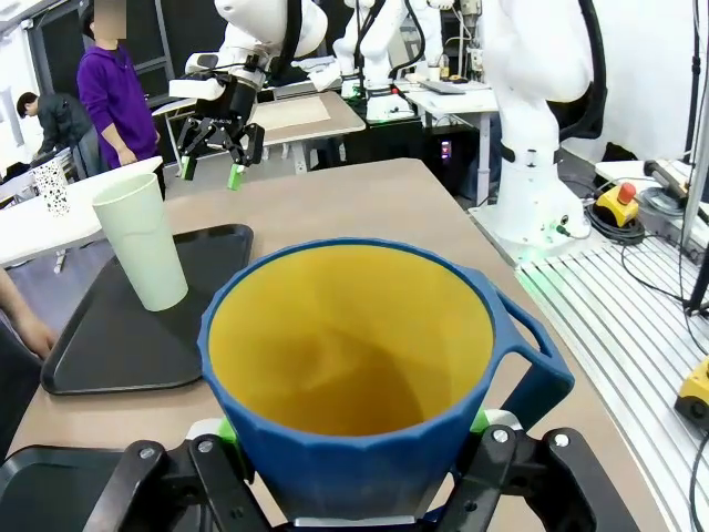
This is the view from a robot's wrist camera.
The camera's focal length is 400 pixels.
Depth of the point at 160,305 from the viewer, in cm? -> 47.0
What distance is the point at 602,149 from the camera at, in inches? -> 110.7
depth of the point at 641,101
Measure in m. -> 2.229
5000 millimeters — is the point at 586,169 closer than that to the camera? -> Yes
